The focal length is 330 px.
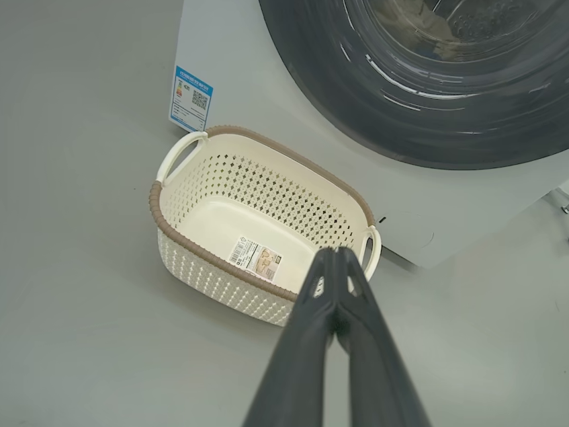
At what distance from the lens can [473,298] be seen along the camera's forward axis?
67.7 centimetres

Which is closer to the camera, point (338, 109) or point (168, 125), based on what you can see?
point (338, 109)

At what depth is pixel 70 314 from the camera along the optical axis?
42.8cm

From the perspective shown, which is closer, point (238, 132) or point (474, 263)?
point (238, 132)

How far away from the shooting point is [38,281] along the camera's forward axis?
0.437 metres

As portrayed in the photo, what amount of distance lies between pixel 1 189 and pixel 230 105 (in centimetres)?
33.5

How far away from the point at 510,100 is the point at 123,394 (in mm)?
564

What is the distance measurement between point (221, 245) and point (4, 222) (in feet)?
0.902

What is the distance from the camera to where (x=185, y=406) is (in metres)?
0.408

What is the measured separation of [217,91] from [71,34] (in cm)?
41.2

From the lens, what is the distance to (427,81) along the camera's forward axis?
0.406m

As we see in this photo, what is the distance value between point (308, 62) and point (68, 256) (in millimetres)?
398

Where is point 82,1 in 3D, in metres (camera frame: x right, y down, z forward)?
(-0.462, -0.489, 0.792)

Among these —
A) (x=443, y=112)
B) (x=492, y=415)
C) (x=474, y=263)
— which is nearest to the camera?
(x=443, y=112)

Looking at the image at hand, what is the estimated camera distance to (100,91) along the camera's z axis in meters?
0.652

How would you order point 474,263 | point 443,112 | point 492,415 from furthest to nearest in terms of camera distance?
point 474,263, point 492,415, point 443,112

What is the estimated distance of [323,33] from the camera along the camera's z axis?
384mm

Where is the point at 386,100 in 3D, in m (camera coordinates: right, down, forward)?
(0.129, -0.143, 0.401)

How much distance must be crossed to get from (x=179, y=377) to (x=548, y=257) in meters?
1.043

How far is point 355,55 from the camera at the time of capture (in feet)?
1.292

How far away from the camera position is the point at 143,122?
0.643 meters

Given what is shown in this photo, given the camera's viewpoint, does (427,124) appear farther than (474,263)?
No

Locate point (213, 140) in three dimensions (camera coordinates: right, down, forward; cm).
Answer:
(-10.1, -10.5, 49.2)
